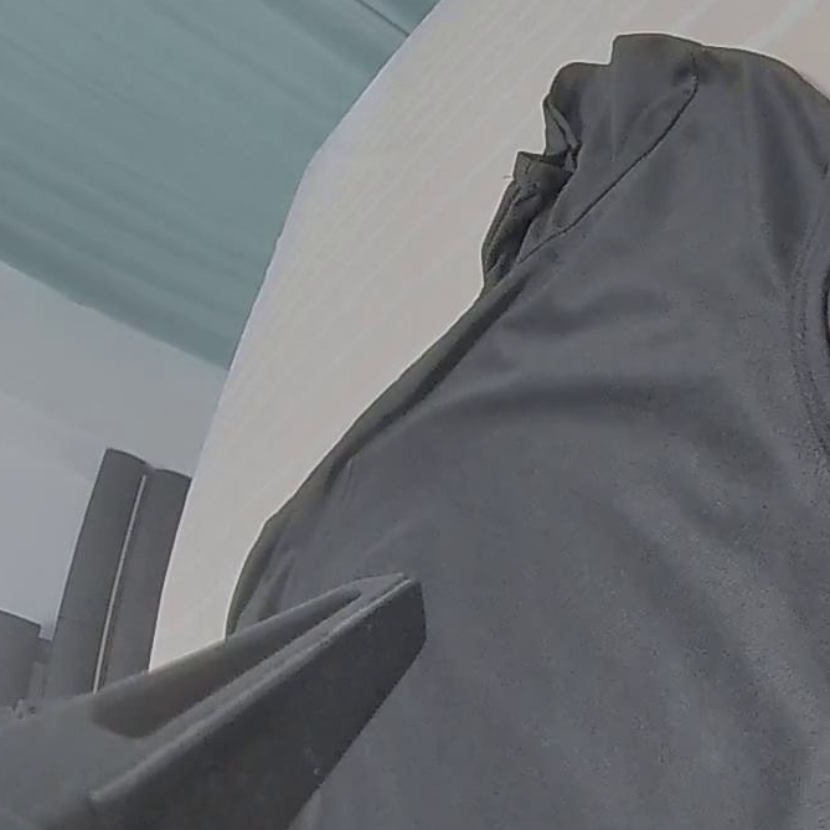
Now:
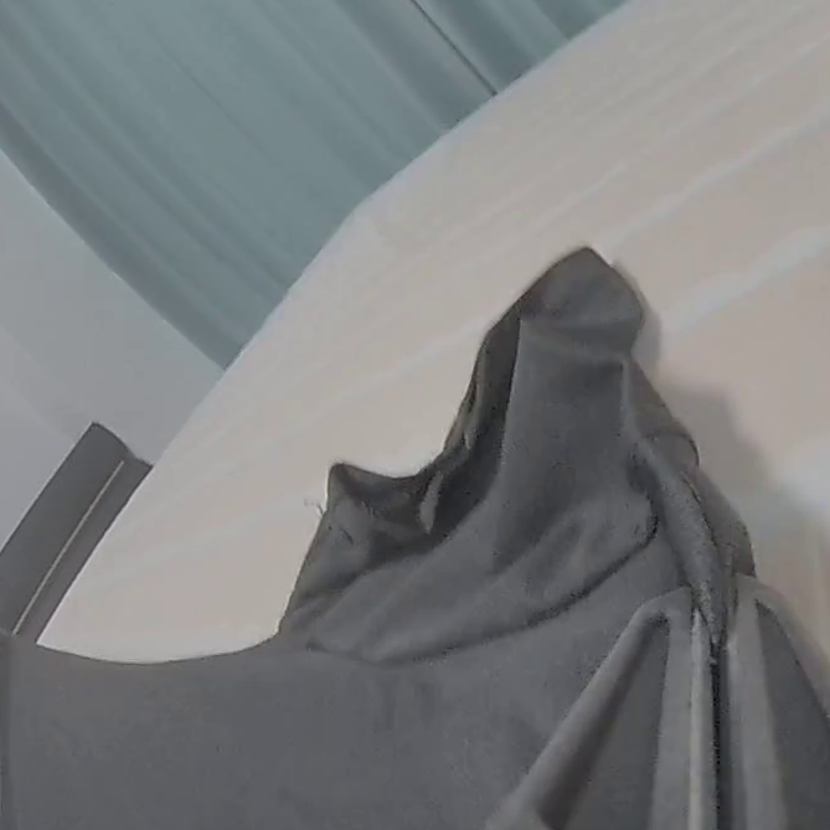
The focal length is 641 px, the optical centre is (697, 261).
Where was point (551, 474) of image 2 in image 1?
[604, 131]
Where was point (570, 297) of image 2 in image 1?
[580, 80]
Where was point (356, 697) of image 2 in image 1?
[540, 258]
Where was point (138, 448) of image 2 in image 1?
[154, 460]
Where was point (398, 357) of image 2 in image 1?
[457, 185]
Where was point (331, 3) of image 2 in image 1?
out of view
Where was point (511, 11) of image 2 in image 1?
out of view
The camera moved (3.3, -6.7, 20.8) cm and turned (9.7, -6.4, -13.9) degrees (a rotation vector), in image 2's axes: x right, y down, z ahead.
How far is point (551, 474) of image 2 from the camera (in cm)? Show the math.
Match in image 1: (604, 131)
Lens distortion: too large to triangulate
Depth ~ 14.4 cm
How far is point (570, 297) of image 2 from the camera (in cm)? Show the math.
Match in image 1: (580, 80)
Lens distortion: small
With the camera's turn undone = (580, 80) rotated by (-9.7, 6.4, 13.9) degrees = (687, 180)
Disparity in x = 687 - 570 = 117 px
Pixels from centre = 687 - 697 = -10 px
Depth = (focal length * move right - pixels from centre * move ahead) / disparity = (641 * 3.3 - (-10) * 20.8) / 117 = (2115.3 - (-208)) / 117 = 2323.3 / 117 = 19.9 cm
